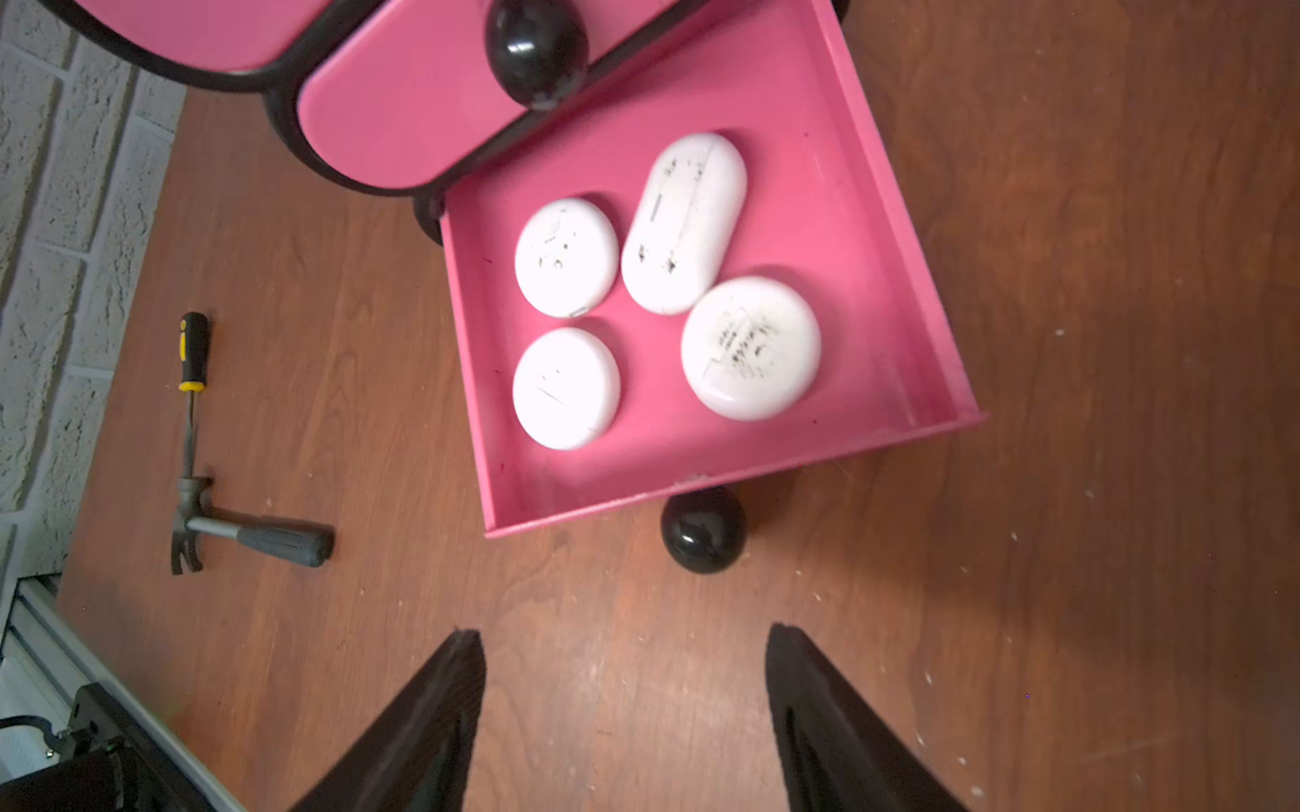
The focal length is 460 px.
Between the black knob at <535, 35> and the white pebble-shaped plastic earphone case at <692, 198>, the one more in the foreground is the black knob.
